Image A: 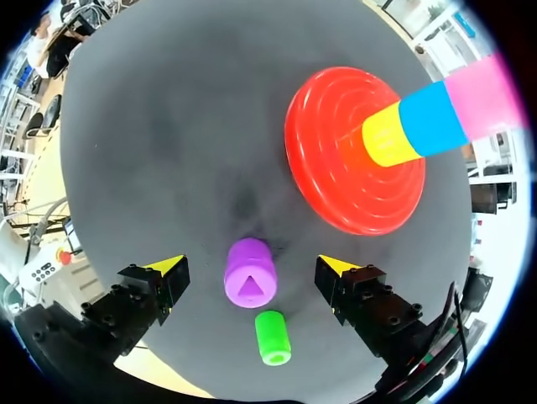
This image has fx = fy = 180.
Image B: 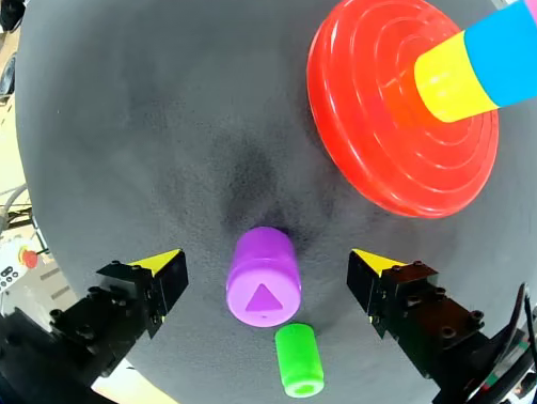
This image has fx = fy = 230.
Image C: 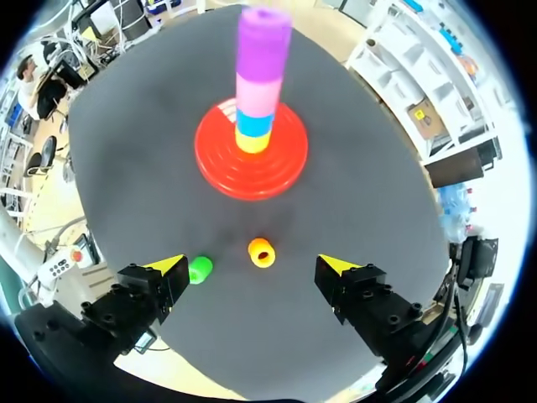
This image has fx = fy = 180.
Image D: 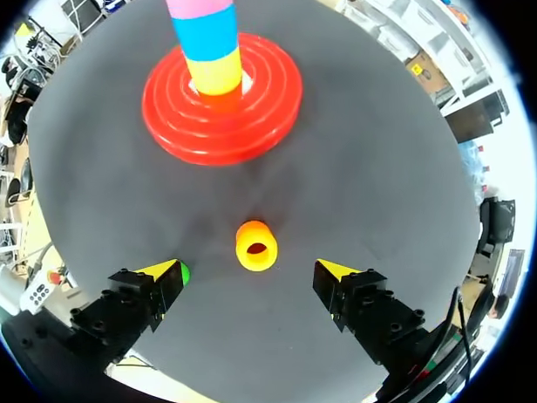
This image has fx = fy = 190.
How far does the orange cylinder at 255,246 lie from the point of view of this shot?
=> Close to 11.8 cm.
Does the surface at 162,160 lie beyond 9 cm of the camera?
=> Yep
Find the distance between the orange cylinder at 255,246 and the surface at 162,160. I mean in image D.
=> Around 12.5 cm, point to point.
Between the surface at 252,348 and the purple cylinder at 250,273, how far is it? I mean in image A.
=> Just about 13.5 cm.
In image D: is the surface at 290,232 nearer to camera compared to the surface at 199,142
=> Nope
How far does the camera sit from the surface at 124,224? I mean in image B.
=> About 13.2 cm from the camera.
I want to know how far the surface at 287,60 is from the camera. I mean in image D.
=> Its depth is about 15.2 cm.
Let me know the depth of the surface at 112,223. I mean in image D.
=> Looks like 15.0 cm.
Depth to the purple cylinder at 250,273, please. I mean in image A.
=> 8.8 cm, roughly.
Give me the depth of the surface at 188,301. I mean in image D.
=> It's 15.7 cm away.
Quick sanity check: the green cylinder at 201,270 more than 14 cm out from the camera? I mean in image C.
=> Yep
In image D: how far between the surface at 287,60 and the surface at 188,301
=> Best guess: 27.2 cm.
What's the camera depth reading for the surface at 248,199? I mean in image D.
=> Approximately 16.6 cm.
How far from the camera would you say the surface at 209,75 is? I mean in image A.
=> About 13.9 cm from the camera.
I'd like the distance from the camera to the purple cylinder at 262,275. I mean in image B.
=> About 8.1 cm from the camera.
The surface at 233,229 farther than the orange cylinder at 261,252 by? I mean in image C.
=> 4.0 cm, approximately.
